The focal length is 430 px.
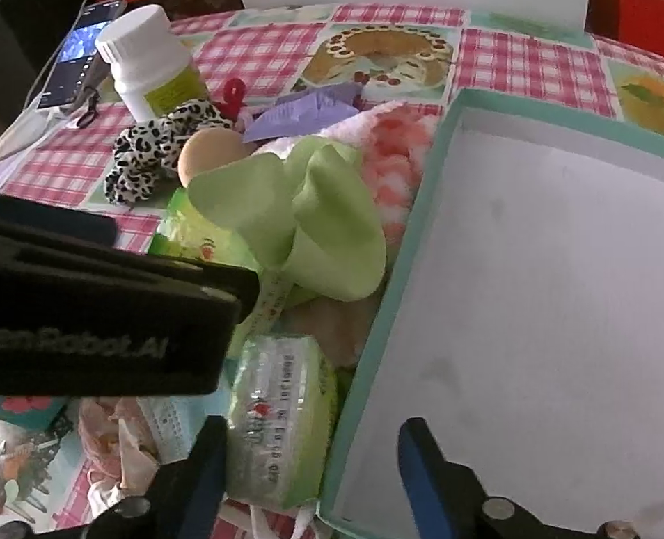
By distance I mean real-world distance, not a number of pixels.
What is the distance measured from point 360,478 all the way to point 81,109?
436 millimetres

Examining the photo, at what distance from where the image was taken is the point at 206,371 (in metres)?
0.083

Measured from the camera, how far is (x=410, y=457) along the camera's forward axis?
10.1cm

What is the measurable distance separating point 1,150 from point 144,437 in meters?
0.433

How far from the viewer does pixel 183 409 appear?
15.4 cm

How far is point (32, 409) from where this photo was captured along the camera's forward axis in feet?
0.558

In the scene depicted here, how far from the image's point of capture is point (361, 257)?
0.161m

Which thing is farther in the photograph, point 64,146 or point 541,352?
point 64,146

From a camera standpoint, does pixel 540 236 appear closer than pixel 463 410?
No

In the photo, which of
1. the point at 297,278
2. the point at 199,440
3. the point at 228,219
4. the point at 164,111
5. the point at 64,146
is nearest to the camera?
the point at 199,440

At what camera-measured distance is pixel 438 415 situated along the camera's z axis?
0.159 metres

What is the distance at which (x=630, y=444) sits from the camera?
0.134 meters

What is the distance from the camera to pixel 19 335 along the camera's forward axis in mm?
49

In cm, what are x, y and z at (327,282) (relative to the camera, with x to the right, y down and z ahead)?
(-0.2, 0.5, 15.1)

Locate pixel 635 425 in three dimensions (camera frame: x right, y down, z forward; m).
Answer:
(0.129, 0.061, 0.138)

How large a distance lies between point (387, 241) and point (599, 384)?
111 mm

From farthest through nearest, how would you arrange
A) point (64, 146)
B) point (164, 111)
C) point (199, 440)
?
1. point (64, 146)
2. point (164, 111)
3. point (199, 440)

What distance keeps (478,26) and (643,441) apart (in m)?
0.338

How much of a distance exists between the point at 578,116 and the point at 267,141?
0.177 metres

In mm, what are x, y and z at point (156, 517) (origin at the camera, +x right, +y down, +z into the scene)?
(-34, 48, 68)

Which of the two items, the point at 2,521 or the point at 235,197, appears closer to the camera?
the point at 235,197

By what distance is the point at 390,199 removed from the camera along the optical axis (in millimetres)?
191

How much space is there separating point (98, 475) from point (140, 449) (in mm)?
31
